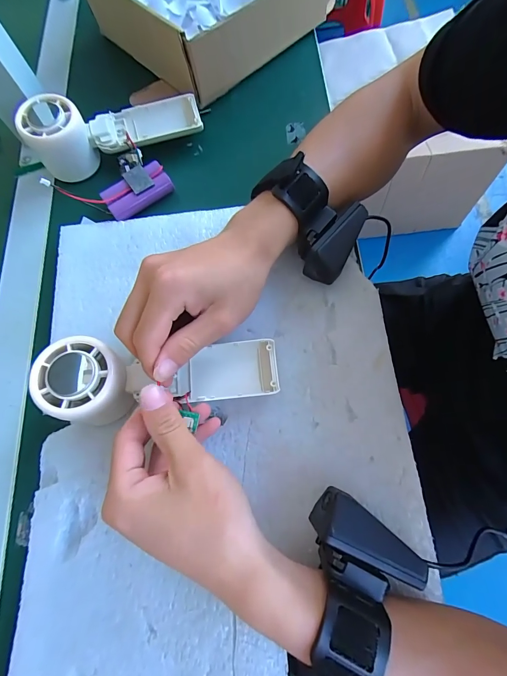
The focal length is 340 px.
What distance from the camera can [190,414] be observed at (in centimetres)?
23.7

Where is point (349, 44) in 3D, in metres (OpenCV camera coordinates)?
(0.275, -0.830, 0.965)

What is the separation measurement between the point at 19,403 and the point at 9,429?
0.071ft

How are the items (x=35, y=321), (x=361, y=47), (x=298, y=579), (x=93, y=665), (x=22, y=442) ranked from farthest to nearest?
1. (x=361, y=47)
2. (x=35, y=321)
3. (x=22, y=442)
4. (x=93, y=665)
5. (x=298, y=579)

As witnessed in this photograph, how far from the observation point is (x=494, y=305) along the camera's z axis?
0.27 m

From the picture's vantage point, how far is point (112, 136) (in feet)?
1.12

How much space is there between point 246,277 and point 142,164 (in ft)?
0.65

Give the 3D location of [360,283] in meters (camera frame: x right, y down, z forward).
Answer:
(0.091, -0.046, 0.286)

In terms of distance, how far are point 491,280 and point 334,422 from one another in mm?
167

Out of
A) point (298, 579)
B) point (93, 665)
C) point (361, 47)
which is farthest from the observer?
point (361, 47)

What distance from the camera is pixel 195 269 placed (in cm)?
21.1

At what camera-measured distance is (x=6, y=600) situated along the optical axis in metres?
0.24

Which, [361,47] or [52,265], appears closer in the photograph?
[52,265]

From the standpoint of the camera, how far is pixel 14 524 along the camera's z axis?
26.3 cm

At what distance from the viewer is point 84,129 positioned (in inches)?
13.29

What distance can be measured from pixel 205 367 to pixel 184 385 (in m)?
0.02

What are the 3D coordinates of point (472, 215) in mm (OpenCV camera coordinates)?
(742, -414, 1129)

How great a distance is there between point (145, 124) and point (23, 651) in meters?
0.45

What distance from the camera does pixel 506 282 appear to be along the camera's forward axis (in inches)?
9.60

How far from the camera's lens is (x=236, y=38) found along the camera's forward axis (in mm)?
336

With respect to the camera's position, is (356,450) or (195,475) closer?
(195,475)

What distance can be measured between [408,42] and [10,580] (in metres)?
1.47

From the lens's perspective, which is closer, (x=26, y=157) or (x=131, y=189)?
(x=131, y=189)
